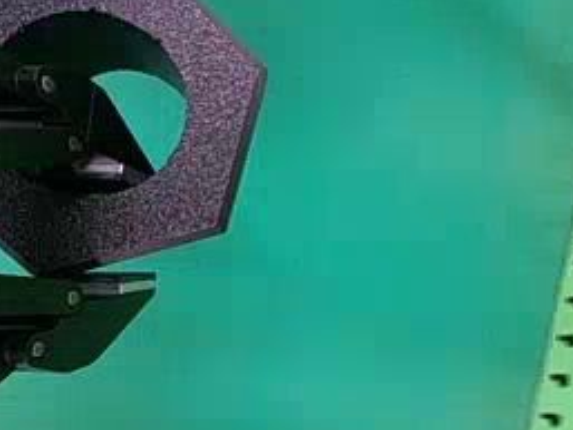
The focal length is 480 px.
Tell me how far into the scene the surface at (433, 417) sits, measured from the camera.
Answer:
0.519 meters or so.
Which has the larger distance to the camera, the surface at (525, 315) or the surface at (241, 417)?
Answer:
The surface at (525, 315) sits farther back.
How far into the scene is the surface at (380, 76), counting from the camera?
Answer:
Its depth is about 0.462 meters.
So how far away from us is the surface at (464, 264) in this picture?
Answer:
Looks like 0.519 meters.
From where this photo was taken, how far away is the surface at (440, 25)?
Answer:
Roughly 0.481 meters.
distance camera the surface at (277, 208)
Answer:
That's 0.438 meters.
